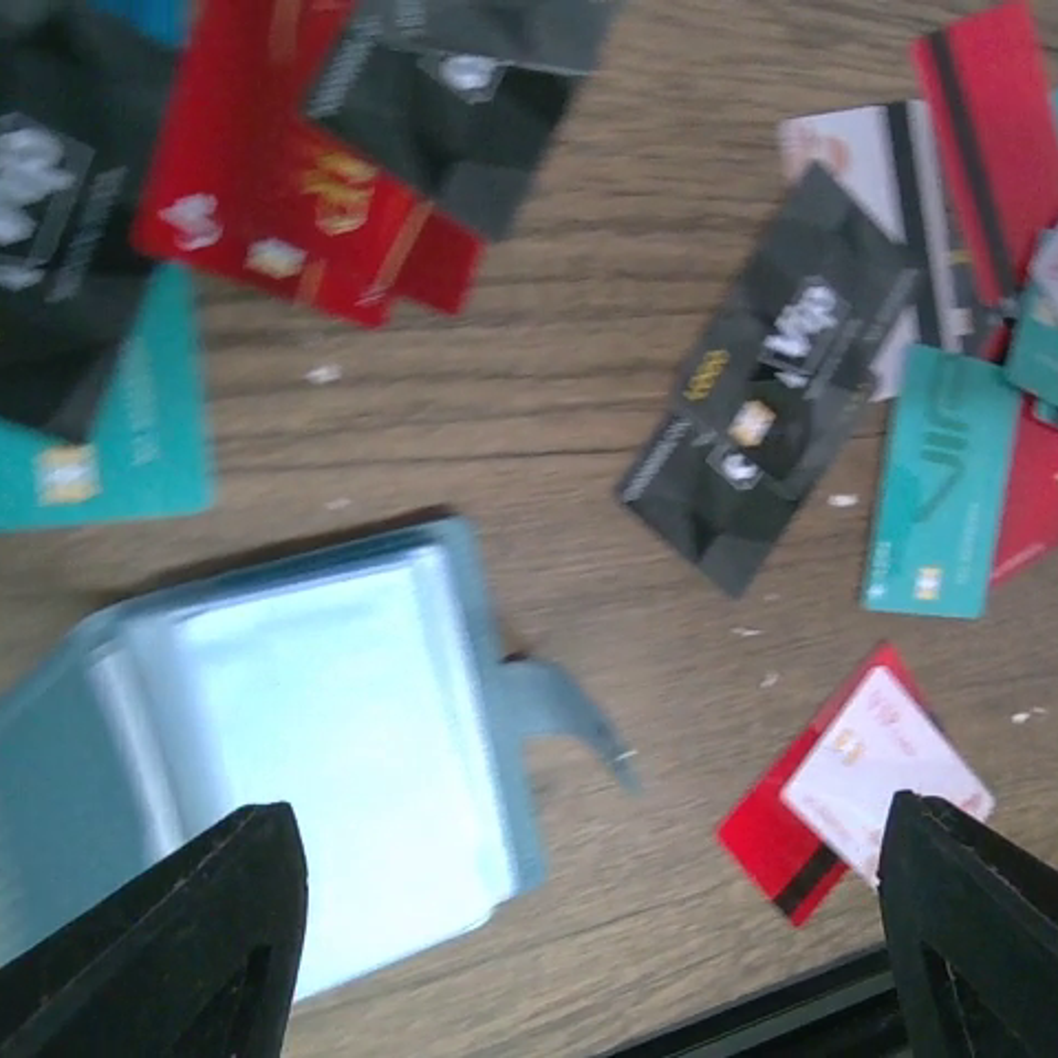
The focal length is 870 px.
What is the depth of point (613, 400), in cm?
23.2
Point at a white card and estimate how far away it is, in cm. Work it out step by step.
Location: (880, 748)
Endpoints: (828, 843), (939, 732)
Size in the image = √((939 - 828)² + (843 - 732)²) = 157 px
Physical size ≈ 5.5 cm
Depth = focal length · physical size / size in the image = 870 · 5.5 / 157 = 30.5 cm
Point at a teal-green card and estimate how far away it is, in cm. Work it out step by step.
Location: (948, 450)
Endpoints: (919, 613), (966, 358)
Size in the image = √((966 - 919)² + (613 - 358)²) = 259 px
Physical size ≈ 8.5 cm
Depth = focal length · physical size / size in the image = 870 · 8.5 / 259 = 28.6 cm
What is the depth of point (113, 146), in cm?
17.5
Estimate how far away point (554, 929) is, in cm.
24.3
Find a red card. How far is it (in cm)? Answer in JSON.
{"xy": [984, 82], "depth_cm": 27.4}
